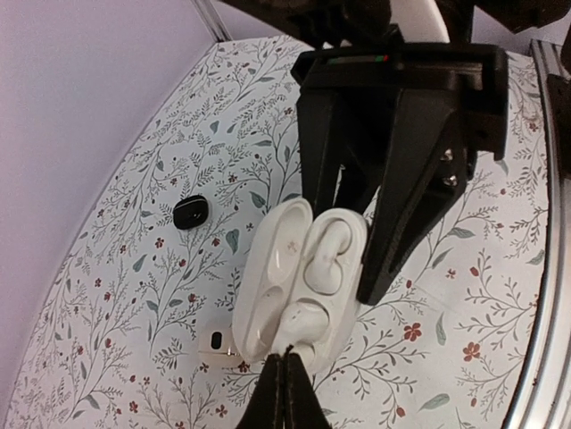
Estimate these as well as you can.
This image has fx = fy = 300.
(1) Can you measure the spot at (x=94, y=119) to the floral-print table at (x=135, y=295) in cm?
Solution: Roughly 37cm.
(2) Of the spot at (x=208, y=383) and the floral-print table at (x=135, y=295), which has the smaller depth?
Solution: The spot at (x=208, y=383), I think.
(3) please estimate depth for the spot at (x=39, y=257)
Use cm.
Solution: Roughly 46cm from the viewpoint.
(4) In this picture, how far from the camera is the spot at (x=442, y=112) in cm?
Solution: Around 9cm.
